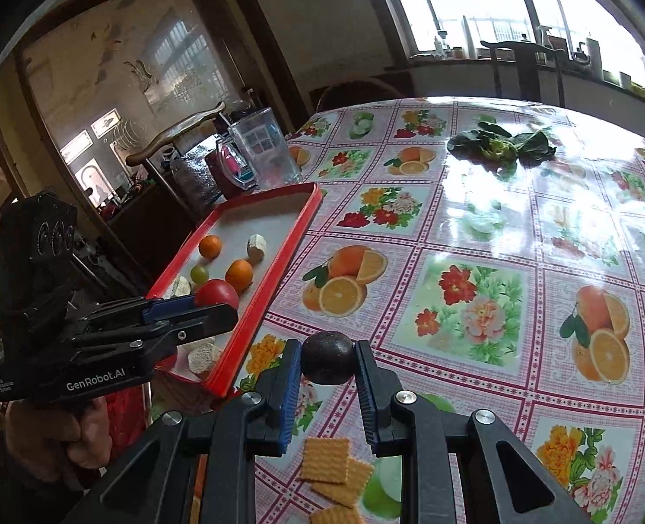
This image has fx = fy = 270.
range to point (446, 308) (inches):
7.6
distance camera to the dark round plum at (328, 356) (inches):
4.3
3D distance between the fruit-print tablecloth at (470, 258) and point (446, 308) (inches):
2.4
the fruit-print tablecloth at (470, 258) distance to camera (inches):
8.7
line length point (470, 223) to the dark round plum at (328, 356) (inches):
8.9
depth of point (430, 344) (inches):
7.0
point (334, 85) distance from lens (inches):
63.0
